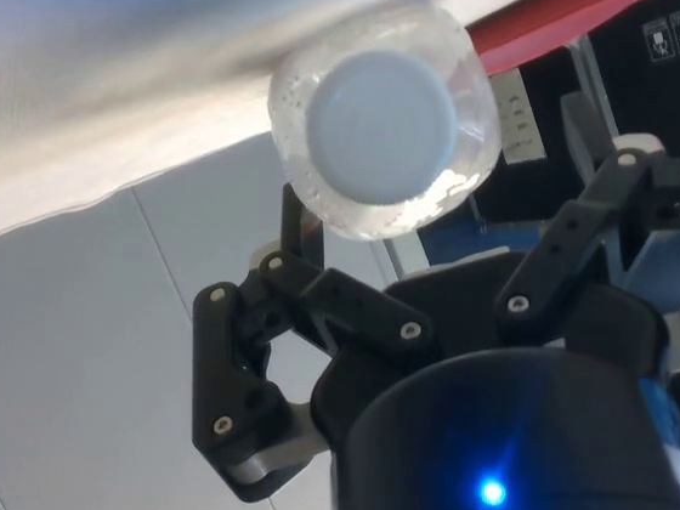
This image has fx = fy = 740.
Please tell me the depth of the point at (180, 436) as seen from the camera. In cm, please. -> I'd say 121.1 centimeters.
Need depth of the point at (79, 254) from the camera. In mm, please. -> Depth: 1135 millimeters.
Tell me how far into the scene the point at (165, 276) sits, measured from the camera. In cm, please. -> Close to 119.3 centimeters.
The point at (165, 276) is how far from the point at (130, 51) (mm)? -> My estimate is 1086 millimeters.
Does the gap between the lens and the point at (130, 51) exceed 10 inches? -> no
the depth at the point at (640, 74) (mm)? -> Roughly 2097 millimeters.
